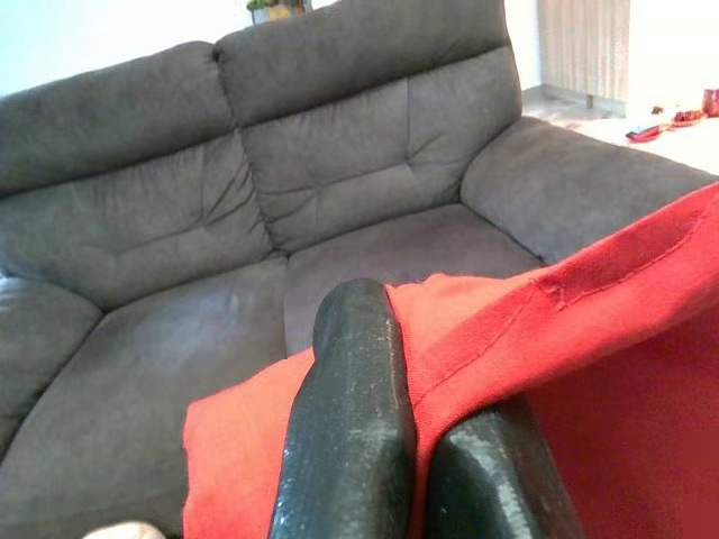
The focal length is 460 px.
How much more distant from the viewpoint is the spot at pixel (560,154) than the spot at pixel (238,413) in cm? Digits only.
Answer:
76.7
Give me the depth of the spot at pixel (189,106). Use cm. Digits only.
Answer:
100.0
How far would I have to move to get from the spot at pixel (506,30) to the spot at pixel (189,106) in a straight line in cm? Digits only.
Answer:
73.6
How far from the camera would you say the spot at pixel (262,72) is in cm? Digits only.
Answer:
99.1
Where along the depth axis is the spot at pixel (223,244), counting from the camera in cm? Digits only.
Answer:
105.4
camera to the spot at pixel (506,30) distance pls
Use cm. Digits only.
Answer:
104.3
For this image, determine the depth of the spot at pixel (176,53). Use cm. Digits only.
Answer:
99.4
